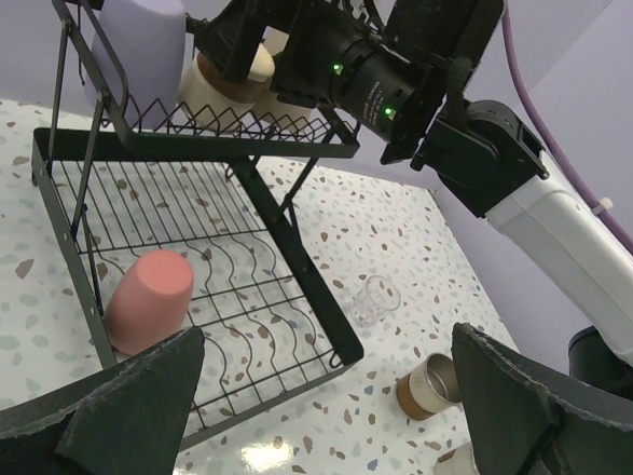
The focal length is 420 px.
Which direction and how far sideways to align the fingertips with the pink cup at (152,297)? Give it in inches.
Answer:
left: 6.8
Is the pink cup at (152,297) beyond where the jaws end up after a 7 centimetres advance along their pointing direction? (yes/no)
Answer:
yes
